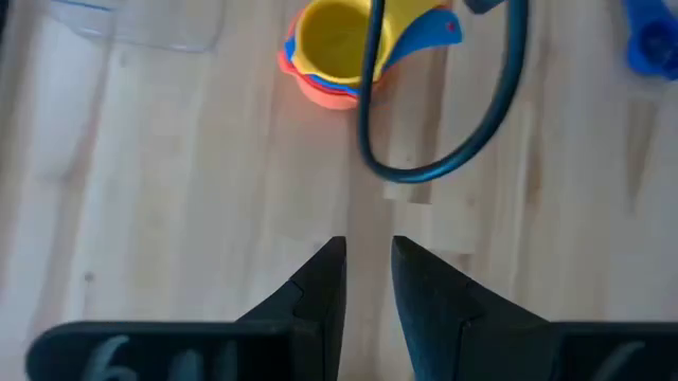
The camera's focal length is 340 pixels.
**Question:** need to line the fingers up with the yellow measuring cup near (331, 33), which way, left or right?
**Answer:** Left

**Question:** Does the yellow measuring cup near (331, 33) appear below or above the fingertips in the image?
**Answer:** Above

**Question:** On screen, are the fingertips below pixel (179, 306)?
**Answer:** No

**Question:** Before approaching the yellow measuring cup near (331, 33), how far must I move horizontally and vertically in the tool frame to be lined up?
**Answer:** Left: 19 millimetres, up: 84 millimetres

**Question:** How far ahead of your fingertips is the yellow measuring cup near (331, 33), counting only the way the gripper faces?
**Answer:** 214 millimetres

